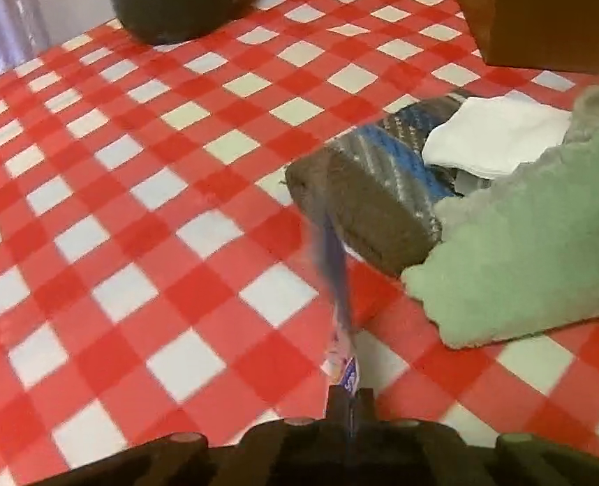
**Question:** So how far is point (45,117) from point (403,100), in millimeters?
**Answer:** Roughly 275 mm.

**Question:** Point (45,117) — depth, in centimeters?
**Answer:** Roughly 37.5 cm.

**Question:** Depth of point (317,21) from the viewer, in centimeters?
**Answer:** Roughly 43.3 cm.

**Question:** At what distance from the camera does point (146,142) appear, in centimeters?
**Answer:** Roughly 33.4 cm.

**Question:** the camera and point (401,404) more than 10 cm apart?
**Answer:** Yes.

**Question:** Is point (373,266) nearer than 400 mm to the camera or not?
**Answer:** Yes.

